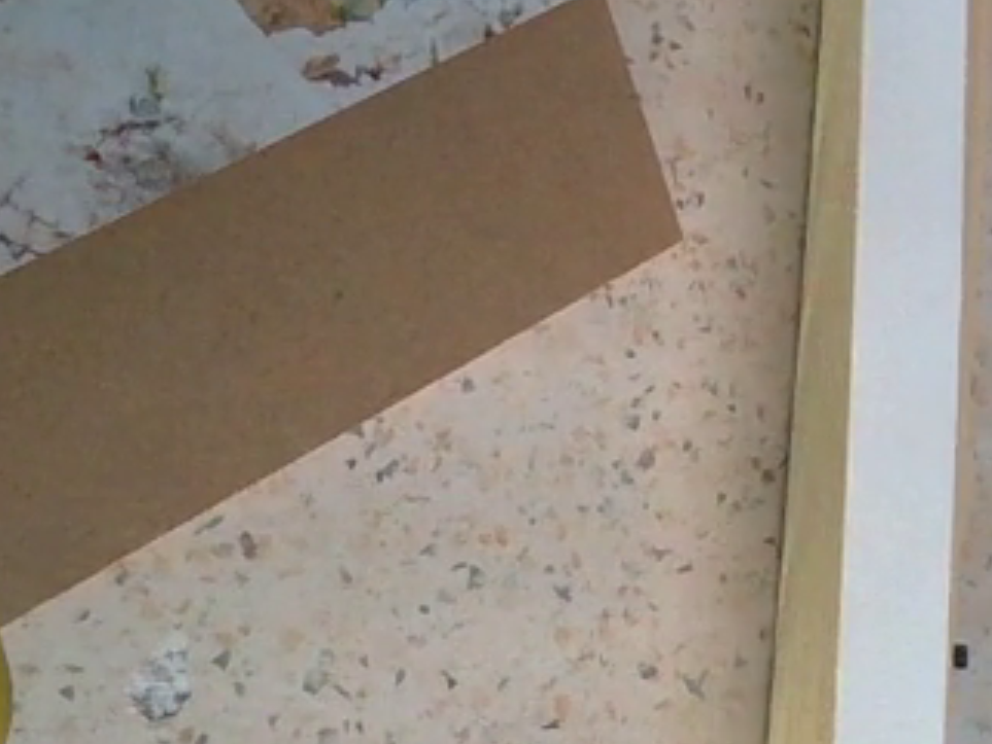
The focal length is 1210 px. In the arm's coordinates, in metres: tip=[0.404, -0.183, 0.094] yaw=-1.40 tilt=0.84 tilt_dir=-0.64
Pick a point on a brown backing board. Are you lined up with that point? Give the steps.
Brown backing board: at (146, 381)
Spot straight below the gripper: (217, 515)
Gap right in the picture ~ -0.009 m
Gap up in the picture ~ 0.017 m
Picture right, in the arm's axes = (cos(yaw), sin(yaw)) = (cos(-1.40), sin(-1.40)) = (0.170, -0.985)
Picture up, in the arm's axes = (-sin(yaw), cos(yaw)) = (0.985, 0.170)
Move = gap right * picture right + gap up * picture up = -0.009 * (0.170, -0.985) + 0.017 * (0.985, 0.170) = (0.015, 0.012) m
Goal = tip + move = (0.404, -0.183) + (0.015, 0.012) = (0.419, -0.171) m
Distance to move = sqrt(0.015**2 + 0.012**2) = 0.019 m
Lined up (within 0.02 m)? 0.019 < 0.02, so yes
